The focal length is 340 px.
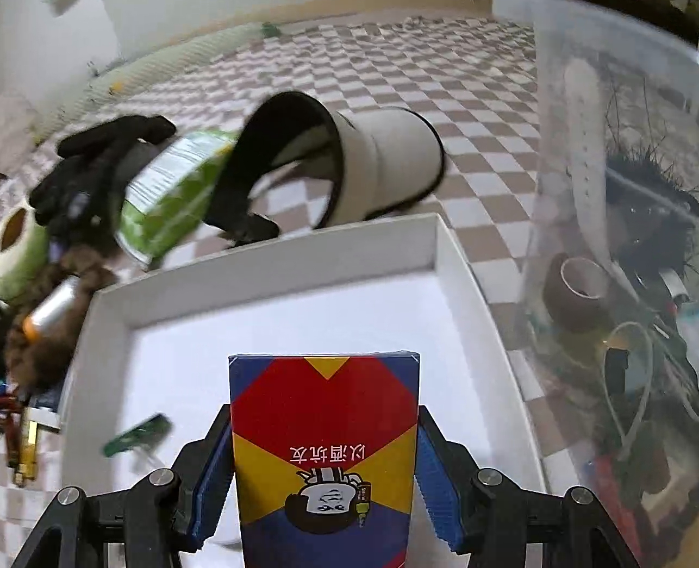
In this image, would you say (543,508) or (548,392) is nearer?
(543,508)

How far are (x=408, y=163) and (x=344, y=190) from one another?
0.099m

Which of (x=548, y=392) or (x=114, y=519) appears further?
(x=548, y=392)

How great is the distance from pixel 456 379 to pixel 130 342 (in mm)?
256

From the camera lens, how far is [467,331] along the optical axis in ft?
0.641

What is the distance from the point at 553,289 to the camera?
16.3 cm

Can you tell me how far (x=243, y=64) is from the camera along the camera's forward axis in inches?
26.77

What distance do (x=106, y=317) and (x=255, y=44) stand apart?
0.923m

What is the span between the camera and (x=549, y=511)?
6.0 cm

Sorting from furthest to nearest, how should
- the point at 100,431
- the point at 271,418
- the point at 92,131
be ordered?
1. the point at 92,131
2. the point at 100,431
3. the point at 271,418

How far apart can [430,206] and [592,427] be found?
0.221 m

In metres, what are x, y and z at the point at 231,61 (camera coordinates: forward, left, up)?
(0.719, 0.297, 0.611)

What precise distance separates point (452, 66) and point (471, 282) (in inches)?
22.08

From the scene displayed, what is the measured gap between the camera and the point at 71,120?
0.742 meters

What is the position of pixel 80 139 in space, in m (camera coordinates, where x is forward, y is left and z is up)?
(0.271, 0.305, 0.183)

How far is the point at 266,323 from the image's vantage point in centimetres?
23.3

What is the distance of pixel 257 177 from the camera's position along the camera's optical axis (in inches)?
12.92

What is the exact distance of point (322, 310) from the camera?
0.770 ft

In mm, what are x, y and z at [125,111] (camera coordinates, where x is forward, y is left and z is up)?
(671, 583, 492)

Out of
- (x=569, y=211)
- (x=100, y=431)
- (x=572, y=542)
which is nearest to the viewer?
(x=572, y=542)

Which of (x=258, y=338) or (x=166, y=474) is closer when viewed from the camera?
(x=166, y=474)

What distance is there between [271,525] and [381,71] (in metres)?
0.643

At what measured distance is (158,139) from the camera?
38.5 cm
